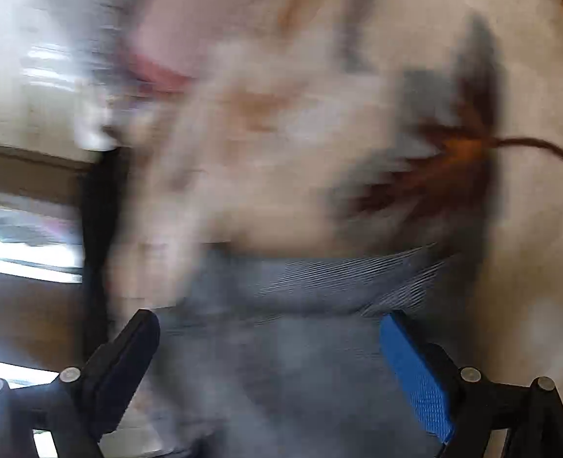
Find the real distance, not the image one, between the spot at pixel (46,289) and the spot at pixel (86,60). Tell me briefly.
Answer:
Approximately 37.2 in.
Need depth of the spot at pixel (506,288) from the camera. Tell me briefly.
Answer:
3.7 in.
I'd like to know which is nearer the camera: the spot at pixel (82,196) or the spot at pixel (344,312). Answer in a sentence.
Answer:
The spot at pixel (344,312) is closer to the camera.
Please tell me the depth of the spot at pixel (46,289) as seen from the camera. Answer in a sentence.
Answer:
The spot at pixel (46,289) sits about 37.1 in away.
